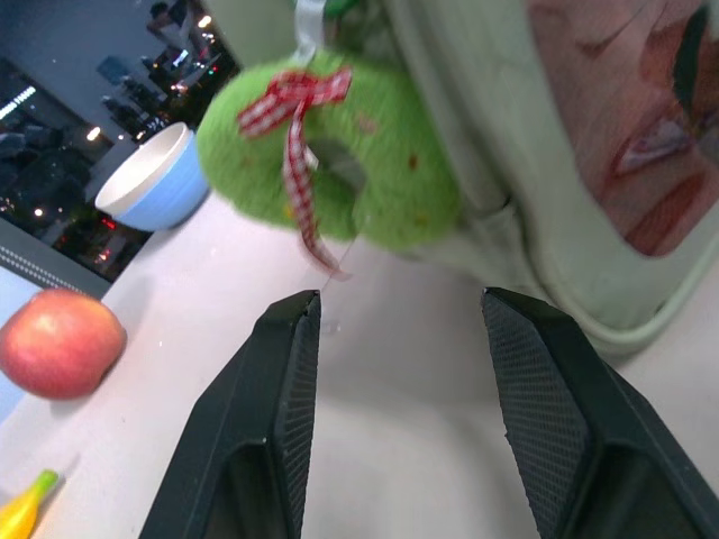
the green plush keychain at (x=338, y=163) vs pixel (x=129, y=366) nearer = green plush keychain at (x=338, y=163)
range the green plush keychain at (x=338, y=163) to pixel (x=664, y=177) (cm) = 8
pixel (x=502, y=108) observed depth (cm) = 8
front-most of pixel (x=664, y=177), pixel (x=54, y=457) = pixel (x=664, y=177)
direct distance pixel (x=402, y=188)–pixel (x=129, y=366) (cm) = 35
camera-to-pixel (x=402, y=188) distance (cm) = 10
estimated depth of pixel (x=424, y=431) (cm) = 16
